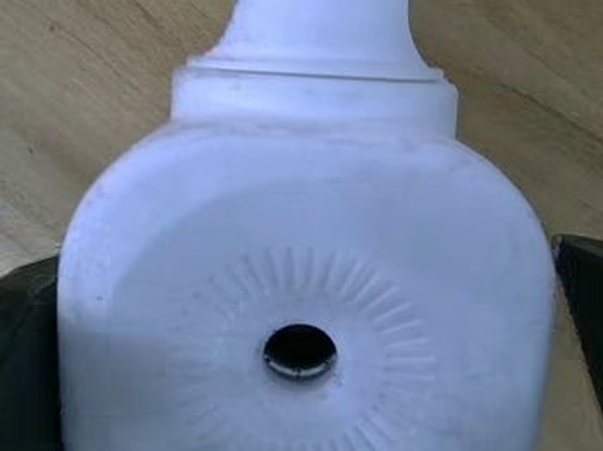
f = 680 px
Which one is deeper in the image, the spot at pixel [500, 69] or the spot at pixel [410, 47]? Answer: The spot at pixel [500, 69].
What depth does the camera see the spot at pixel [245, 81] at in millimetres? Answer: 76 millimetres.
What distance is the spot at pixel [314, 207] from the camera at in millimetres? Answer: 73 millimetres.
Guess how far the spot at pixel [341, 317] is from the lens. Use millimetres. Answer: 76 millimetres.
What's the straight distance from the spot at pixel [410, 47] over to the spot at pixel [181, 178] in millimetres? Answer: 33 millimetres.
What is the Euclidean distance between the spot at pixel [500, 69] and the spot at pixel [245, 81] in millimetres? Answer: 51 millimetres.
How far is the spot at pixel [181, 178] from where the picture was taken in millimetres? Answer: 72 millimetres.
